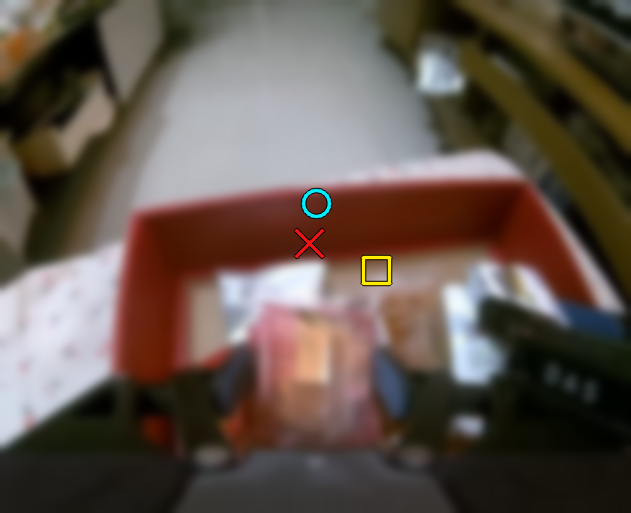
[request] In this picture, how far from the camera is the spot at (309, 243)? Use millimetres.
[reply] Roughly 238 mm
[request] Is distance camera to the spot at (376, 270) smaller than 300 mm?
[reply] Yep
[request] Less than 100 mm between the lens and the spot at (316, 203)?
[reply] Nope
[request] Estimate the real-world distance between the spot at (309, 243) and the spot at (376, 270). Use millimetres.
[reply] Roughly 55 mm
